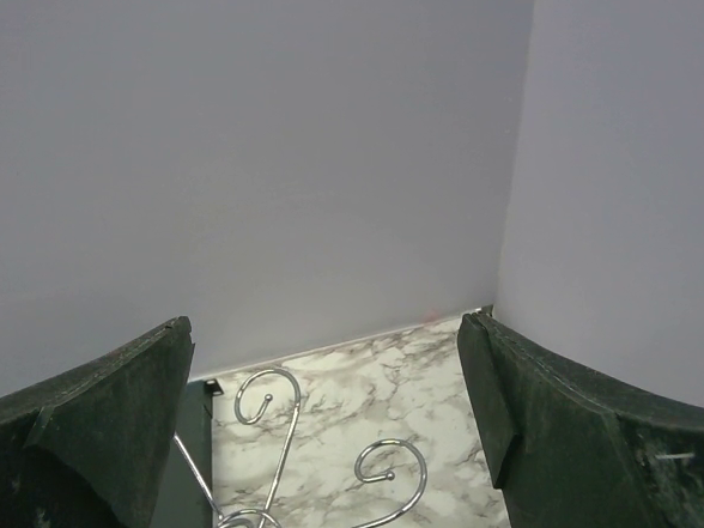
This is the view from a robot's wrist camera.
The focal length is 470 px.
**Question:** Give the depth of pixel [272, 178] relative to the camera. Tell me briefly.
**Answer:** The camera is 58.6 centimeters from pixel [272, 178].

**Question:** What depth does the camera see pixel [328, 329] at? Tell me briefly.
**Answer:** Around 78.7 centimeters.

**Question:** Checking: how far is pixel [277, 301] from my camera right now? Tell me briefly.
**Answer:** Roughly 72.2 centimeters.

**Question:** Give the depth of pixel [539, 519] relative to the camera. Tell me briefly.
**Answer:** About 9.5 centimeters.

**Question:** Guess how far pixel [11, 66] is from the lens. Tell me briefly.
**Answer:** The depth is 44.5 centimeters.

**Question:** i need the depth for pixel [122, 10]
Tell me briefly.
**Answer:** Approximately 43.6 centimeters.

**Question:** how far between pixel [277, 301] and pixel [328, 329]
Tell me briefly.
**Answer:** Estimated: 11.3 centimeters.

